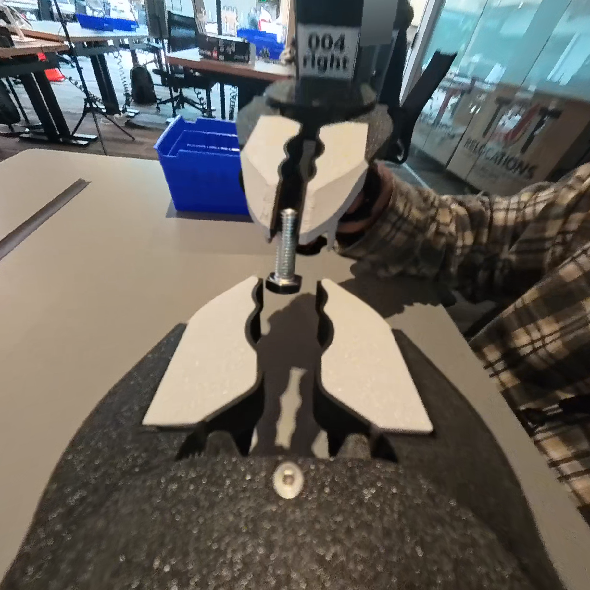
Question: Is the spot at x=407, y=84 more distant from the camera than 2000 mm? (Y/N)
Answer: Y.

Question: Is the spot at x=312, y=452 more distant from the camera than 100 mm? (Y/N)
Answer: Y.

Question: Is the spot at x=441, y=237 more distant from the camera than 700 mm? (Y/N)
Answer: N.

